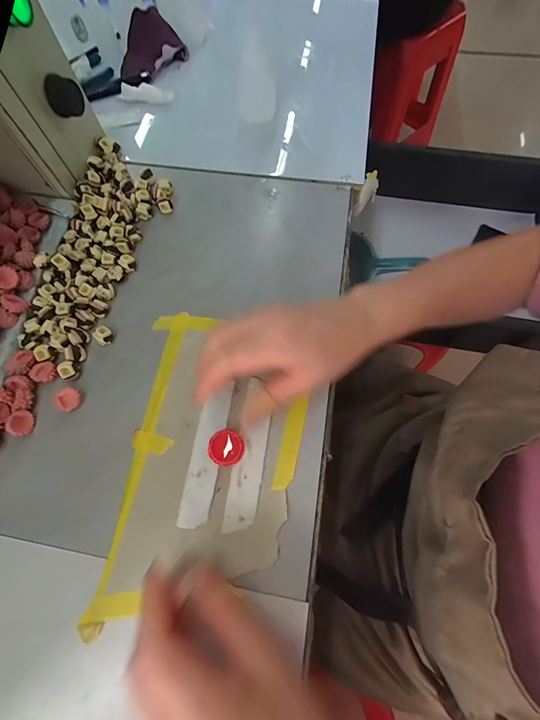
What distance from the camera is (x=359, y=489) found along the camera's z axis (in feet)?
1.300

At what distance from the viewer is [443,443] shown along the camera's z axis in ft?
0.707

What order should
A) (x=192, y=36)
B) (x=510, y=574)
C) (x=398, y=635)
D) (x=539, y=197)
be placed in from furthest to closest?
(x=539, y=197) > (x=192, y=36) > (x=398, y=635) > (x=510, y=574)

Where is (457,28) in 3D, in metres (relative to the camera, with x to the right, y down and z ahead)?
(0.542, -0.960, 0.895)

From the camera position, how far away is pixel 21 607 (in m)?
0.225

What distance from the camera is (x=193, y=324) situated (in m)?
0.297

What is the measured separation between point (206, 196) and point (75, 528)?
352 millimetres

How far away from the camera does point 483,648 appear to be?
0.152 metres

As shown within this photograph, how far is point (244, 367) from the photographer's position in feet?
0.684

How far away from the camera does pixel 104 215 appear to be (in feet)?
1.094

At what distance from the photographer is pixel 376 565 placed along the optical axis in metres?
0.329

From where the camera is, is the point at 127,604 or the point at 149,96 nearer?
the point at 127,604

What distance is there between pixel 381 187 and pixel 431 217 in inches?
5.51

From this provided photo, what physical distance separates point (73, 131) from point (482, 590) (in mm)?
498

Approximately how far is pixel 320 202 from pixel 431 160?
0.482m

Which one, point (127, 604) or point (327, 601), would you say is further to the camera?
point (327, 601)

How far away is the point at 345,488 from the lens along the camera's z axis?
401mm

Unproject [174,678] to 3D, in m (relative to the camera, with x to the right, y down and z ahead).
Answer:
(-0.048, 0.159, 0.155)

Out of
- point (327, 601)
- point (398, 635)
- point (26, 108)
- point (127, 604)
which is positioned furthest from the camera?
point (327, 601)

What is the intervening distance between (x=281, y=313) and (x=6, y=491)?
26.5cm

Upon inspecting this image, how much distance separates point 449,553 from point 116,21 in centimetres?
72.1

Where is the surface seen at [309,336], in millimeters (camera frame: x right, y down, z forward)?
(27, -16, 211)

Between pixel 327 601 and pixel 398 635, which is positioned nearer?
pixel 398 635
